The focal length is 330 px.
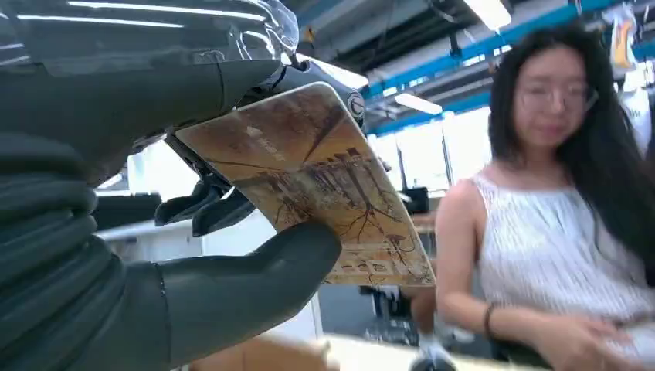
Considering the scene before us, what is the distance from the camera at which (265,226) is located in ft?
1.821

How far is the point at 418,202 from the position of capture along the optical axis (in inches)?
105.83

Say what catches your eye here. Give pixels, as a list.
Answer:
- card [317,181]
